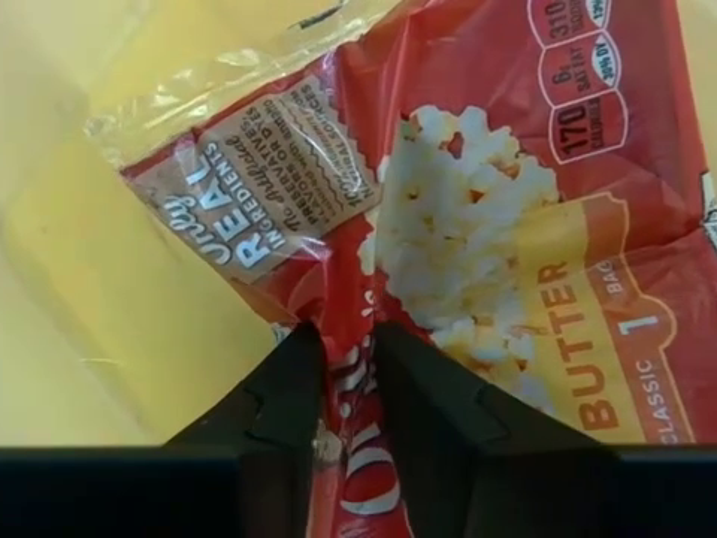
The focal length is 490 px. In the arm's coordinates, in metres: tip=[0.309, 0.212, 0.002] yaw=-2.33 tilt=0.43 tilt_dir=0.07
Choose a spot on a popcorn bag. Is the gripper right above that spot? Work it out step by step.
Popcorn bag: at (351, 332)
Going straight down, the gripper lands at: (357, 347)
Error right in the picture ≈ 0.004 m
Error up in the picture ≈ 0.008 m
Picture right, in the arm's axes = (cos(yaw), sin(yaw)) = (cos(-2.33), sin(-2.33)) = (-0.688, -0.725)
Picture up, in the arm's axes = (-sin(yaw), cos(yaw)) = (0.725, -0.688)
Move = error right * picture right + error up * picture up = 0.004 * (-0.688, -0.725) + 0.008 * (0.725, -0.688) = (0.003, -0.008) m
New position = tip + move = (0.309, 0.212) + (0.003, -0.008) = (0.312, 0.204) m
Length of the move = sqrt(0.003^2 + (-0.008)^2) = 0.009 m
Lined up (within 0.02 m)? 0.009 < 0.02, so yes
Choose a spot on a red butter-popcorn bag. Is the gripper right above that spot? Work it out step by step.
Red butter-popcorn bag: at (508, 254)
Going straight down, the gripper lands at: (357, 347)
Error right in the picture ≈ 0.031 m
Error up in the picture ≈ 0.023 m
Picture right, in the arm's axes = (cos(yaw), sin(yaw)) = (cos(-2.33), sin(-2.33)) = (-0.688, -0.725)
Picture up, in the arm's axes = (-sin(yaw), cos(yaw)) = (0.725, -0.688)
Move = error right * picture right + error up * picture up = 0.031 * (-0.688, -0.725) + 0.023 * (0.725, -0.688) = (-0.005, -0.038) m
New position = tip + move = (0.309, 0.212) + (-0.005, -0.038) = (0.304, 0.174) m
Length of the move = sqrt((-0.005)^2 + (-0.038)^2) = 0.038 m
Lined up (within 0.02 m)? 0.038 >= 0.02, so no
